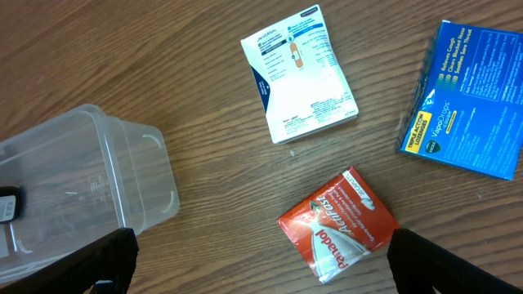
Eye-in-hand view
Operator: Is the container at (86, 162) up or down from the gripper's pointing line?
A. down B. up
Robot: A
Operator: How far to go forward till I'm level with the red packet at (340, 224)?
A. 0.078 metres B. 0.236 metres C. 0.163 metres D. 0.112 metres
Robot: D
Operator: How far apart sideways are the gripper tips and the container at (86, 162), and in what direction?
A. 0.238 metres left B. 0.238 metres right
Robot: A
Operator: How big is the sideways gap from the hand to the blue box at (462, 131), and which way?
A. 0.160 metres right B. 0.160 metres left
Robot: A
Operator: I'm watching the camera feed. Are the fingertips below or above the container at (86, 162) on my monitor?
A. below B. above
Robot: A
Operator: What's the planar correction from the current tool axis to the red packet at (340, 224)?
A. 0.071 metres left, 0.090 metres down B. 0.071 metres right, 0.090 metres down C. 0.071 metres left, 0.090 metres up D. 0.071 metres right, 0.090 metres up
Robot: B
